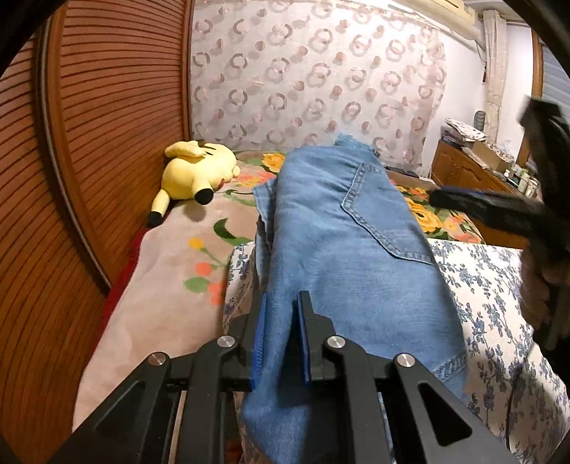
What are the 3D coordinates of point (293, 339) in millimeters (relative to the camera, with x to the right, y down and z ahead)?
(4, 51, 102)

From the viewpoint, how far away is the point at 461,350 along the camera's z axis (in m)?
0.106

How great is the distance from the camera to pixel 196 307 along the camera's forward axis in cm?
45.3

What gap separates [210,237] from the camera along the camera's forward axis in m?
0.599

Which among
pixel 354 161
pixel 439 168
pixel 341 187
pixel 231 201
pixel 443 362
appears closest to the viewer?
pixel 443 362

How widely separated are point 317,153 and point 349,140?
1.677 m

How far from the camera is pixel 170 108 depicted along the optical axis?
0.717 metres

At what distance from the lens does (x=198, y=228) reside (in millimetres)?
620

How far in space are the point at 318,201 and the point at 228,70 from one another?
71.39 inches

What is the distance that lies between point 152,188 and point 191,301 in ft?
1.466

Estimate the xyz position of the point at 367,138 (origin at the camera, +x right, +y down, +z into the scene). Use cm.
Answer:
(70.0, -80.6, 176.9)

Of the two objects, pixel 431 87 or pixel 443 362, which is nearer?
pixel 443 362

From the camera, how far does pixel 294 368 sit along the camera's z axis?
0.090 metres

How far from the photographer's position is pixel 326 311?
0.402ft

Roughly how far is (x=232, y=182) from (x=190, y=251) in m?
0.427

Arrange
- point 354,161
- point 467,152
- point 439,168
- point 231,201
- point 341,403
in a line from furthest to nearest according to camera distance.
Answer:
point 439,168, point 467,152, point 231,201, point 354,161, point 341,403

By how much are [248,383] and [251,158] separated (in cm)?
117.6

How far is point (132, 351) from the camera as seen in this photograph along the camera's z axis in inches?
14.11

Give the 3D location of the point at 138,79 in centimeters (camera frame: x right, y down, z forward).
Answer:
(-43.1, -46.0, 46.7)

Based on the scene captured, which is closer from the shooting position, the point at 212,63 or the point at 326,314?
the point at 326,314

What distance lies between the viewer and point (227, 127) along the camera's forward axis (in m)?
1.733

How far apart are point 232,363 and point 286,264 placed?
0.074 metres
